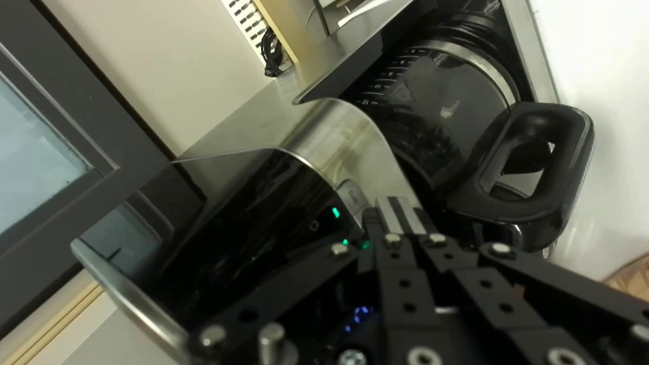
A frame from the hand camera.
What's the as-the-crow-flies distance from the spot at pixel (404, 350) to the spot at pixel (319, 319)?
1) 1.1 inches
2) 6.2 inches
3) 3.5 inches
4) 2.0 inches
4)
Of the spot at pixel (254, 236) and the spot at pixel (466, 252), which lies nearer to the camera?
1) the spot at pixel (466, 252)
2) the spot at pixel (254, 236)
1)
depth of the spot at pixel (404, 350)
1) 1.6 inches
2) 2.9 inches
2)
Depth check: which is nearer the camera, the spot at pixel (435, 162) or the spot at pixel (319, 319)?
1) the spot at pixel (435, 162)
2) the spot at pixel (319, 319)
2)
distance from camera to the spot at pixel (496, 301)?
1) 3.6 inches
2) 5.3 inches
1)
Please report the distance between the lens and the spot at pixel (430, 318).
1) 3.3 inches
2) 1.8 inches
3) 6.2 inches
1)
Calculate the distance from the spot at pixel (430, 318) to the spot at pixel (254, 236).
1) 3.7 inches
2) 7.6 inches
1)
